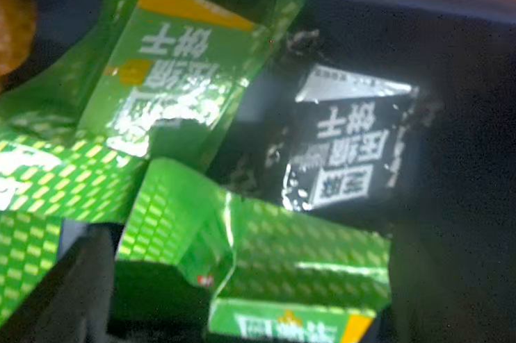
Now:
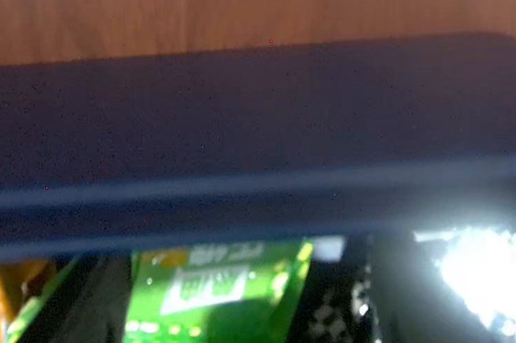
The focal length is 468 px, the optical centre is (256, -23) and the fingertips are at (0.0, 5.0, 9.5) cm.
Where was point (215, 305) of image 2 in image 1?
[158, 125]
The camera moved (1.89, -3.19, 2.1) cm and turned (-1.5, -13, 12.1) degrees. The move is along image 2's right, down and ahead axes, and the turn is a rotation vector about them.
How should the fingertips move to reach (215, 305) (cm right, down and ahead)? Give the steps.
Match in image 1: (158, 125)
Lens distortion: small
With the camera's turn undone = (158, 125) rotated by (1.5, 13, -12.1) degrees = (296, 116)
Parallax in y = 116 − 305 = -189 px
Pixels from centre = 116 − (-23) = 139 px
Depth = (focal length × move down − pixels from centre × move ahead) / parallax = (468 × (-3.19) − 139 × 2.1) / (-189) = (-1492.92 − 291.9) / (-189) = -1784.82 / (-189) = 9.4 cm
Right of the camera ≈ -0.8 cm
Down from the camera ≈ 6.2 cm
Offset = (right, down, depth) − fingertips = (-0.8, 6.2, 9.4) − (0.0, 5.0, 9.5) = (-0.8, 1.2, -0.1) cm
Between the fingers? yes
